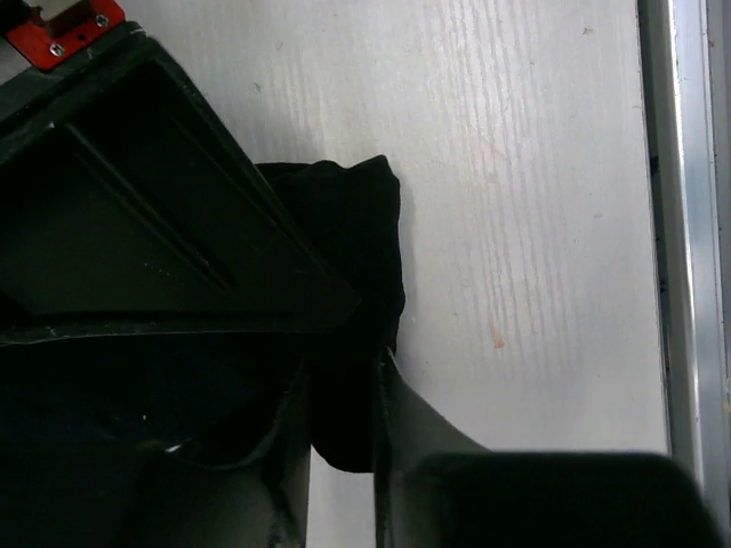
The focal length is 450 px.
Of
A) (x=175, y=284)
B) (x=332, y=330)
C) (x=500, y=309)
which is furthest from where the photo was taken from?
(x=500, y=309)

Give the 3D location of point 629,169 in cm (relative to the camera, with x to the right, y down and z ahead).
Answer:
(8.4, -3.5, 14.4)

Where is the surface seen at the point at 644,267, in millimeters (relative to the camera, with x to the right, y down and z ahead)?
(92, -3, 149)

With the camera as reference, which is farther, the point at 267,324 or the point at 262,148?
the point at 262,148

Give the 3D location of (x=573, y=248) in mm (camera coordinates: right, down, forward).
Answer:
(68, -10, 150)

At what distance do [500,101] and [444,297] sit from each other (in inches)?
2.65

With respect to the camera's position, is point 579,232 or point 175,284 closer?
point 175,284

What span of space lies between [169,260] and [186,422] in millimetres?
79

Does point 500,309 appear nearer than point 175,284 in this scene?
No

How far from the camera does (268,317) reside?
0.372ft

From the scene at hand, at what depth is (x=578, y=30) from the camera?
13.9cm

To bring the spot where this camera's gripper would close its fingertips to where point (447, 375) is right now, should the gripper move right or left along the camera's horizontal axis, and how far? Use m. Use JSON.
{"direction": "right", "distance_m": 0.035}

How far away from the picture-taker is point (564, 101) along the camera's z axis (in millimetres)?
142

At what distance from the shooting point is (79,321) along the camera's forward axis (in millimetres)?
90

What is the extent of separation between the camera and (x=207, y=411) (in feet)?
0.495

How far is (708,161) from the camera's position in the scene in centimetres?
14.0

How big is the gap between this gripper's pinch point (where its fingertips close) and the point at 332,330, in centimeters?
1.7

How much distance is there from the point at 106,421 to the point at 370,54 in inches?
6.06

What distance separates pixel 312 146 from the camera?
15.0 centimetres

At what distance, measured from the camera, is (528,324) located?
155 mm

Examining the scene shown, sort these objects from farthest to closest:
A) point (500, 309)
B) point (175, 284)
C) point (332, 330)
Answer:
point (500, 309) > point (332, 330) > point (175, 284)

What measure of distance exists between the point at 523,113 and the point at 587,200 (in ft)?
0.117

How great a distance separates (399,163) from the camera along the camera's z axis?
14.9cm

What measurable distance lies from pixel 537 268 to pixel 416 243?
0.042 m

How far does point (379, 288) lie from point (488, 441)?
7.4 centimetres

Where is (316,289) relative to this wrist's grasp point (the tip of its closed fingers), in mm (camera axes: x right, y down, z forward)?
(-7, -21, -30)

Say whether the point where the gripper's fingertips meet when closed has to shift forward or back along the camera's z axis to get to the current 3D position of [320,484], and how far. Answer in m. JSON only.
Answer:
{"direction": "forward", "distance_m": 0.023}
